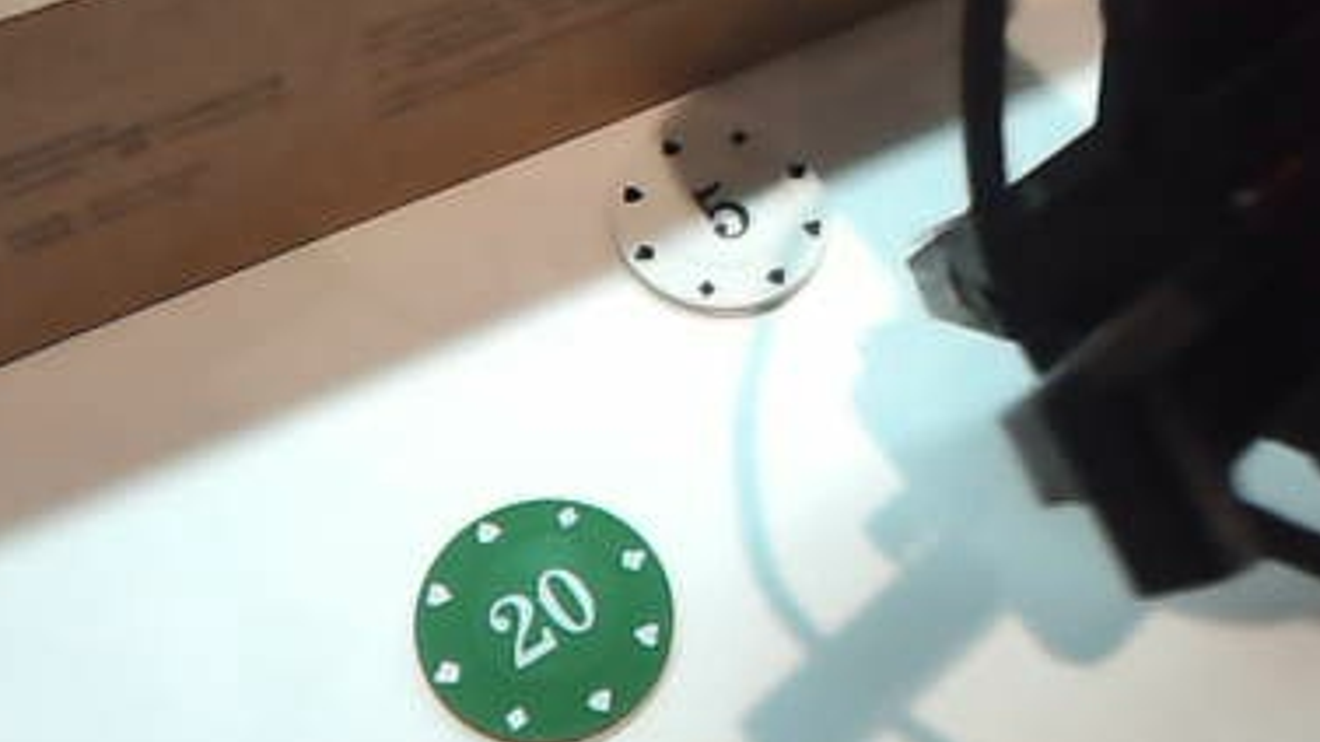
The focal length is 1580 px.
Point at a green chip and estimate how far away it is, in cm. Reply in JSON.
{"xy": [544, 603], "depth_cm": 23.9}
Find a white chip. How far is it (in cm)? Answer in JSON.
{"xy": [716, 201], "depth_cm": 27.9}
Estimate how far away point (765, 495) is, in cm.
25.3
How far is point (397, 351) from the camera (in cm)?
25.9
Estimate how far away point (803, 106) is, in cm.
29.1
